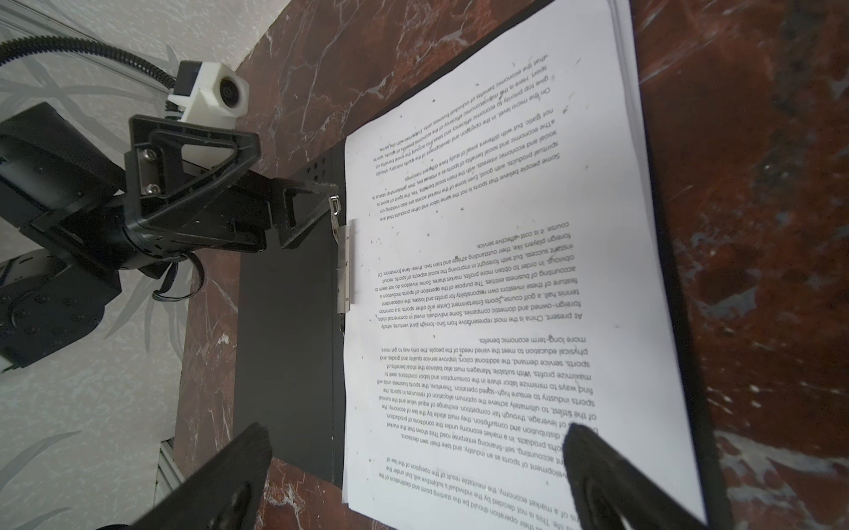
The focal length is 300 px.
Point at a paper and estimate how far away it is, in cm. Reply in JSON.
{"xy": [508, 332], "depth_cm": 17.3}
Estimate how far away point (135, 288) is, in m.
0.62
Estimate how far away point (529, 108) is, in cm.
18.3
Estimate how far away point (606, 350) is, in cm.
14.1
